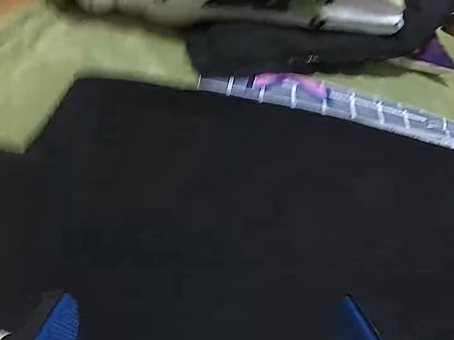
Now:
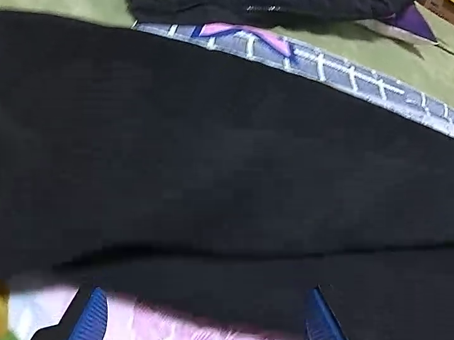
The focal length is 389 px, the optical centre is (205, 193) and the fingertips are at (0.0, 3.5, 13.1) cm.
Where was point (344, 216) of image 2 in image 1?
[376, 236]
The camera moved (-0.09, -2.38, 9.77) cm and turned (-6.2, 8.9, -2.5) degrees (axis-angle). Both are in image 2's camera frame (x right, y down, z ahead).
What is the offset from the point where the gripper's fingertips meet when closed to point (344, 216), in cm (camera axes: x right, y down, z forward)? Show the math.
Same point in image 1: (376, 236)
Lens distortion: too large to triangulate
Depth ≈ 25.7 cm
Right of the camera ≈ 9.6 cm
Down from the camera ≈ 1.6 cm
Offset = (right, down, depth) - fingertips = (9.6, 1.6, 25.7) - (0.0, 3.5, 13.1) = (9.6, -1.9, 12.6) cm
Between the fingers? no
